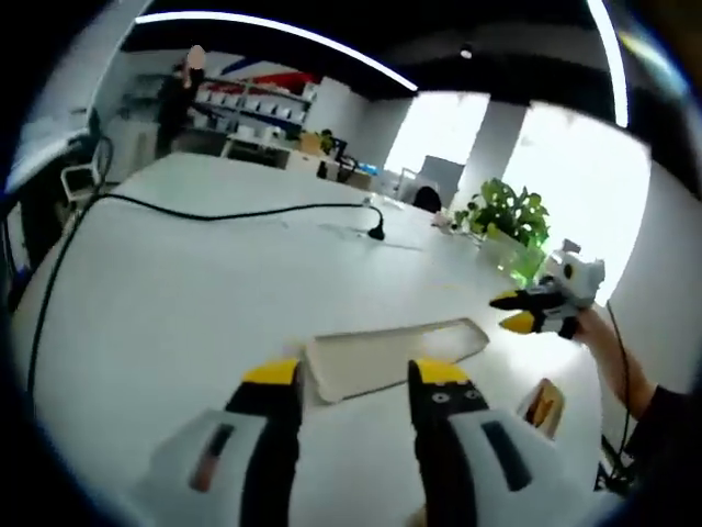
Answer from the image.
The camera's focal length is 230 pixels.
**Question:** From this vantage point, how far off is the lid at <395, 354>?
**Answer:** Depth: 0.189 m.

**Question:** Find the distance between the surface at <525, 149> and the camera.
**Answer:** It's about 1.935 m away.

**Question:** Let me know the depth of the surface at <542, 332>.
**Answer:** Maybe 0.230 m.

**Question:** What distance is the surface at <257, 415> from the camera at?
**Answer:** 0.061 m or so.

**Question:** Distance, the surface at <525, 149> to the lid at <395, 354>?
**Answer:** 2.972 m or so.

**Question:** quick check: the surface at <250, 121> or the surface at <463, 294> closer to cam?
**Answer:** The surface at <463, 294> is closer to the camera.

